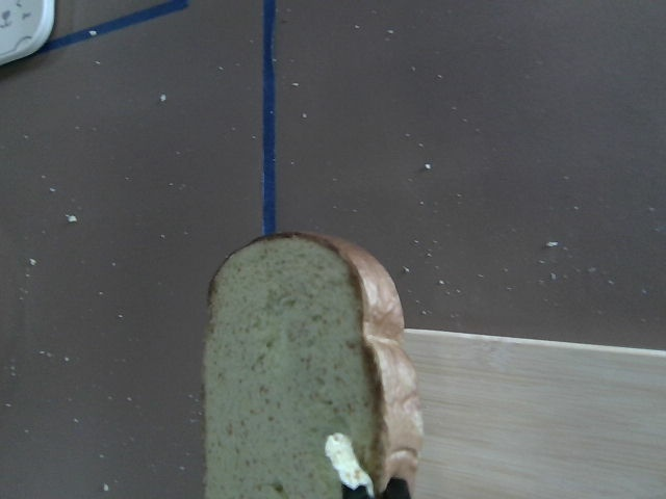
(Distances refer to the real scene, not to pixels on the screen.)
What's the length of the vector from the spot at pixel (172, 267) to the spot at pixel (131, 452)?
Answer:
~14.1 centimetres
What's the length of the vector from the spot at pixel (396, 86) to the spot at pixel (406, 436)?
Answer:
~22.3 centimetres
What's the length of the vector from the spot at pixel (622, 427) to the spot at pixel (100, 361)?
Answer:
~35.1 centimetres
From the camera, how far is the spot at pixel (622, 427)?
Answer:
~22.1 centimetres
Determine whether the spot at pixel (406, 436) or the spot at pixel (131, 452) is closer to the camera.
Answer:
the spot at pixel (406, 436)
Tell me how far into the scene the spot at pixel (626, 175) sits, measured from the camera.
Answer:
~24.8 centimetres
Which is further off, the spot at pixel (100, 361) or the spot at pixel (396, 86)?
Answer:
the spot at pixel (100, 361)
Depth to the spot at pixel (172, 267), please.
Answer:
~35.6 centimetres
